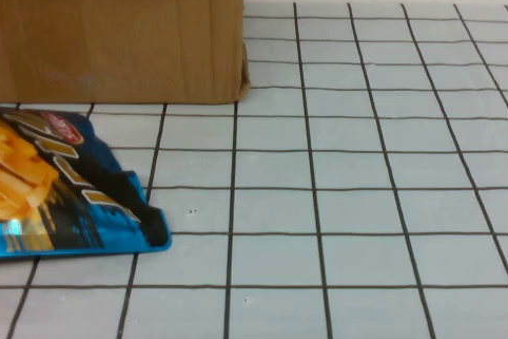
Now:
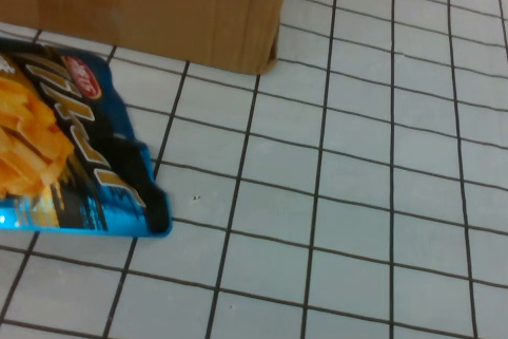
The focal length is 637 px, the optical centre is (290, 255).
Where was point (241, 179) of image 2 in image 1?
[235, 188]
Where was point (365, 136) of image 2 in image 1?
[352, 133]
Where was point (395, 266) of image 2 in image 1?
[411, 235]
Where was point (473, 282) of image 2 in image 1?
[497, 235]
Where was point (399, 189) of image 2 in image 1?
[398, 170]
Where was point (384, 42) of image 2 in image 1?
[352, 58]
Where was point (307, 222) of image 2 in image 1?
[310, 213]
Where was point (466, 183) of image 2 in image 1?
[464, 153]
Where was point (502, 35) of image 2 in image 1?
[465, 32]
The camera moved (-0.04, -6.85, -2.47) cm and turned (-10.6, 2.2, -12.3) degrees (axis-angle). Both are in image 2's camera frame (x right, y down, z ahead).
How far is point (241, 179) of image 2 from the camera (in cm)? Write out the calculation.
Same point in image 1: (235, 188)
Lens distortion: small
With the camera's turn undone = (235, 188) rotated by (10.6, -2.2, 12.3) degrees = (237, 52)
Shift in y = 52 − 179 = -127 px
Pixels from centre = 52 − 255 = -203 px
Depth = (focal length × move down − pixels from centre × move ahead) / shift = (637 × (-6.85) − (-203) × (-2.47)) / (-127) = (-4363.45 − 501.41) / (-127) = -4864.86 / (-127) = 38.3 cm
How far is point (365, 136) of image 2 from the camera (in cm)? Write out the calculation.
Same point in image 1: (352, 133)
Lens distortion: small
With the camera's turn undone = (352, 133) rotated by (10.6, -2.2, 12.3) degrees = (369, 21)
Shift in y = 21 − 136 = -115 px
Pixels from centre = 21 − 255 = -234 px
Depth = (focal length × move down − pixels from centre × move ahead) / shift = (637 × (-6.85) − (-234) × (-2.47)) / (-115) = (-4363.45 − 577.98) / (-115) = -4941.43 / (-115) = 43.0 cm
